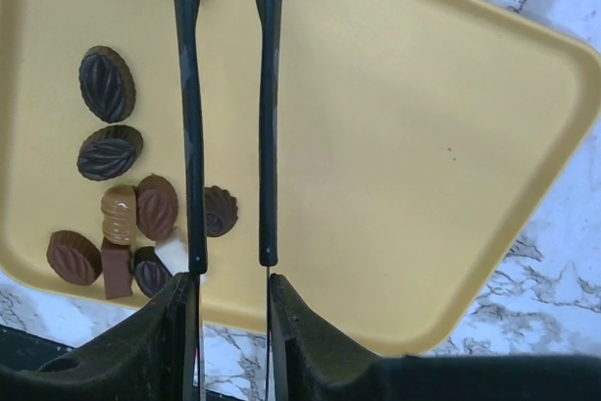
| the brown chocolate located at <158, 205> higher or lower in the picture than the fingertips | higher |
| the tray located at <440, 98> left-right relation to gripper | right |
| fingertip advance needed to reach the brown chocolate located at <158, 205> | 7.7cm |
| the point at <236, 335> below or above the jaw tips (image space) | below |
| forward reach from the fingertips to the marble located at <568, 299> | 7.9cm |
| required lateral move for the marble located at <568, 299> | right |
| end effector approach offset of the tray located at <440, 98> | 12.0cm |
